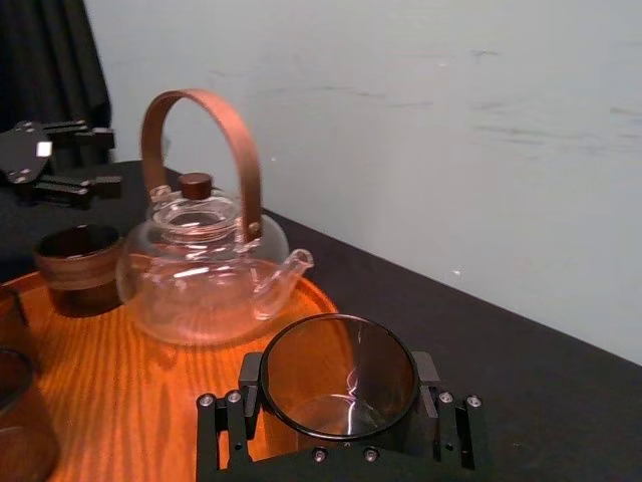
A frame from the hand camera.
Question: Tell me the distance between the camera and the point at (82,74).
Answer: roughly 0.877 m

Question: camera to the point at (603,189) distance pls
Answer: roughly 0.306 m

Question: Which one is closer up, the point at (342,302) or the point at (345,344)?
Answer: the point at (345,344)

Question: distance the point at (603,189) and the point at (542,433)
Answer: roughly 0.190 m

